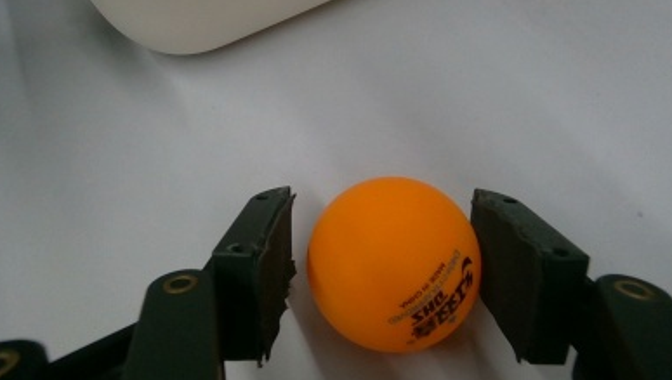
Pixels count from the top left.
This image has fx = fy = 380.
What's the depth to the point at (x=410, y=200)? 6.9 cm.
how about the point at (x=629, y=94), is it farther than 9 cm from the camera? Yes.
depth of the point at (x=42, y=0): 17.8 cm.
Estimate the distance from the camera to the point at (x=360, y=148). 12.9 cm.
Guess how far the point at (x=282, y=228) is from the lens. 8.1 cm.
